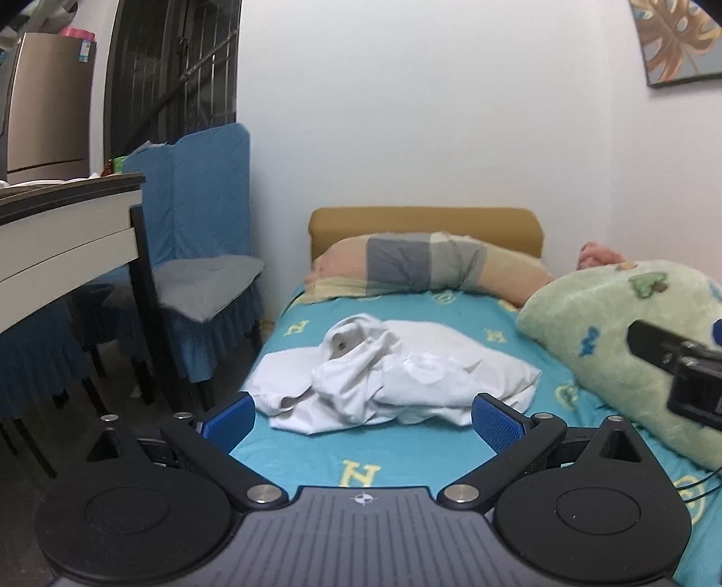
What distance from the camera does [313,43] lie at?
3.329 feet

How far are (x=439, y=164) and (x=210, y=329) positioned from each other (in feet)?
3.165

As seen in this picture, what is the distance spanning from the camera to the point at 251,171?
1.235 m

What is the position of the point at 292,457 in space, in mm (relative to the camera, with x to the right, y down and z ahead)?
(-86, 179, 371)

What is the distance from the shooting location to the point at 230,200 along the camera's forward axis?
1.070 meters

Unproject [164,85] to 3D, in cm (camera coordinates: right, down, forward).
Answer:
(-97.7, -108.8, 117.5)

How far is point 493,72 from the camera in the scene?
98.7 centimetres

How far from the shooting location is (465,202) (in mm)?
1189

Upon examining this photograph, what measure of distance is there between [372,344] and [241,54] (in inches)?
53.77

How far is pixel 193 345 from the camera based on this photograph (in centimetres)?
85.7

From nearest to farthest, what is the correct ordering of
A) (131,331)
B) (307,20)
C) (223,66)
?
(131,331), (307,20), (223,66)

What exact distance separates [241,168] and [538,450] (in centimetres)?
118.1

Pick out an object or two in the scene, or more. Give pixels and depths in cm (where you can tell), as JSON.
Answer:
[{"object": "green fleece blanket", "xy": [623, 343]}, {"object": "bed", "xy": [361, 456], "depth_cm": 36.9}, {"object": "striped pillow", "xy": [420, 264], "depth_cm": 83.6}, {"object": "crumpled white garment", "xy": [384, 370], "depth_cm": 40.4}, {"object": "blue-covered chair", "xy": [199, 253], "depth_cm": 114.4}]

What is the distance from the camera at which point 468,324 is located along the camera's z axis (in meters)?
0.686

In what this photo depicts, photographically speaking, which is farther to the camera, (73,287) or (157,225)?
(157,225)

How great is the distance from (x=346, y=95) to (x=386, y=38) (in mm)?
297

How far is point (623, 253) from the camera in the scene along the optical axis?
1.036 meters

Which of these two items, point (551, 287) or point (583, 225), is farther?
point (583, 225)
